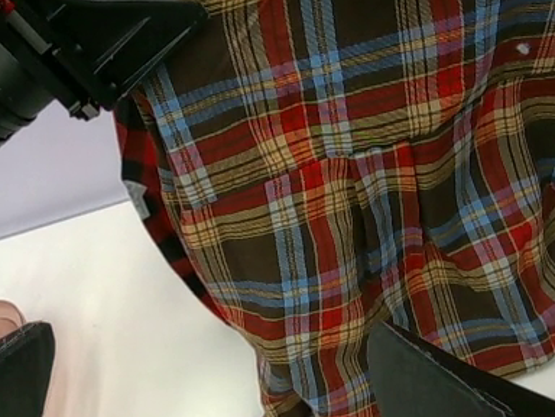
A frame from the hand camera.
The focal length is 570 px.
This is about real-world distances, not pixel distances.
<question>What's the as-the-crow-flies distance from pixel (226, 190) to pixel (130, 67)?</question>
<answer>About 110 millimetres.</answer>
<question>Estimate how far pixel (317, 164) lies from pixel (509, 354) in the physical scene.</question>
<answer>About 283 millimetres.</answer>
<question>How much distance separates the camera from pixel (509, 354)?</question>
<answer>About 557 millimetres.</answer>
